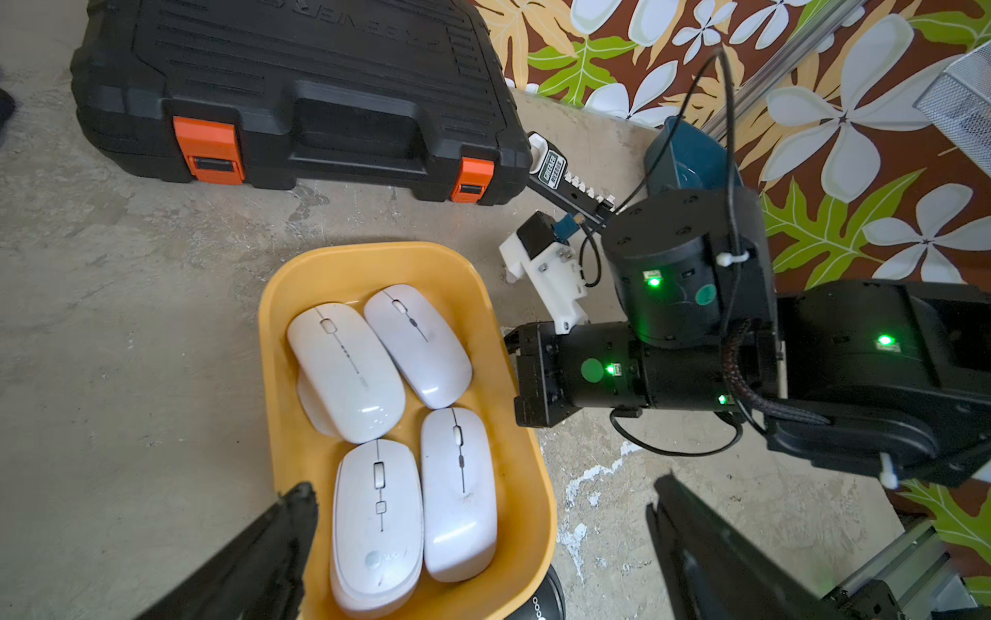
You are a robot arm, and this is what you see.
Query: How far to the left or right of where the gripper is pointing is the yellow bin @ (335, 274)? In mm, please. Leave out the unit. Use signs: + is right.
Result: -122
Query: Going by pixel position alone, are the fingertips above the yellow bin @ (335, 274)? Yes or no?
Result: no
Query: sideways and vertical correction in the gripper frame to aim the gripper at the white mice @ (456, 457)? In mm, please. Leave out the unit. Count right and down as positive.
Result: -26, 114
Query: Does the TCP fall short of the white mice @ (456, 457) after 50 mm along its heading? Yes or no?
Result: yes
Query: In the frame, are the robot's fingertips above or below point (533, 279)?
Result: below
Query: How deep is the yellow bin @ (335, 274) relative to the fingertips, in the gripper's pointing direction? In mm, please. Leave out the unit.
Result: 190
